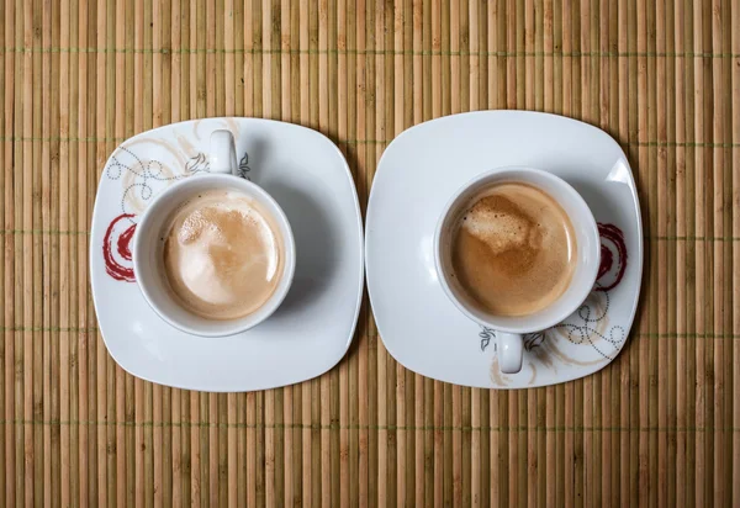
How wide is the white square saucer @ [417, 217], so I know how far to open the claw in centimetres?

approximately 13 cm

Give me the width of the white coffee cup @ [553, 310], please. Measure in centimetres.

approximately 7 cm

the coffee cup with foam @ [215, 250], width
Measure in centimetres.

approximately 8 cm

